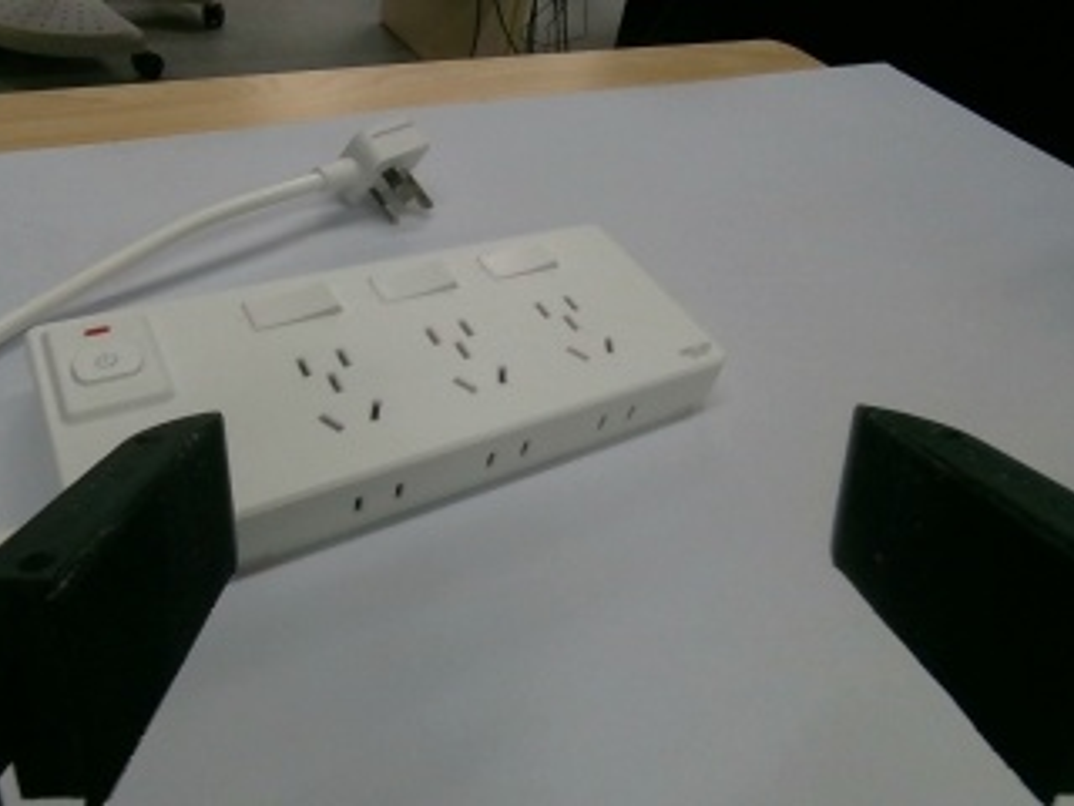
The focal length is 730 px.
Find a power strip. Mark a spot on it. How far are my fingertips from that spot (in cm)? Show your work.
Where the fingertips would meet: pixel (519, 451), depth ≈ 11.4 cm
Power strip: pixel (411, 377), depth ≈ 22.5 cm
Forward = object depth - fingertip depth = 22.5 - 11.4 = 11.1 cm
Right of the fingertips ≈ -2.4 cm
Down from the fingertips ≈ -1.5 cm
Total distance = sqrt(forward^2 + right^2 + down^2) = sqrt(11.1^2 + (-2.4)^2 + (-1.5)^2) = 11.5 cm
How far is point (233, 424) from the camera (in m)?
0.201
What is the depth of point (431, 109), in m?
0.399
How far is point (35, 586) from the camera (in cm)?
6.2
